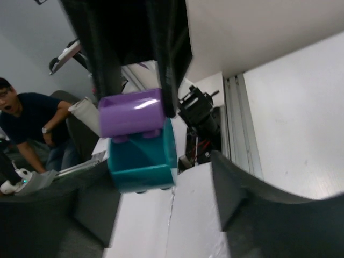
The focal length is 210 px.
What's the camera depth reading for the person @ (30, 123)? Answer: 169.6 centimeters
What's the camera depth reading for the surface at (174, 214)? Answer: 48.4 centimeters
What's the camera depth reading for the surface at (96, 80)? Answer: 12.2 centimeters
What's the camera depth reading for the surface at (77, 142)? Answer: 163.8 centimeters
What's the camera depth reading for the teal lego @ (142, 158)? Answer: 10.9 centimeters
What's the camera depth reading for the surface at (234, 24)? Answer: 66.0 centimeters
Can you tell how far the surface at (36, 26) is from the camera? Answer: 213.6 centimeters
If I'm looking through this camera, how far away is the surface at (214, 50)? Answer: 72.3 centimeters
